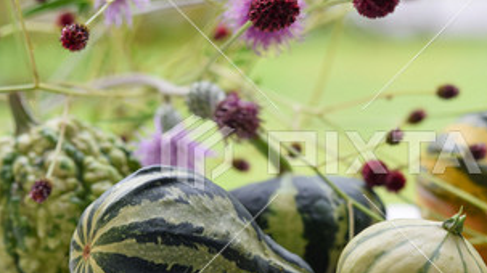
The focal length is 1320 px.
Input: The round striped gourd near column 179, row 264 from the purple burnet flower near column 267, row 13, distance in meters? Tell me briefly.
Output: 0.122 m or so.
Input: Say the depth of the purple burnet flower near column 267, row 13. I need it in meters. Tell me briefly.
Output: Depth: 0.609 m.
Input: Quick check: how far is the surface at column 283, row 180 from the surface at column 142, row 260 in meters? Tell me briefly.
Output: Approximately 0.130 m.
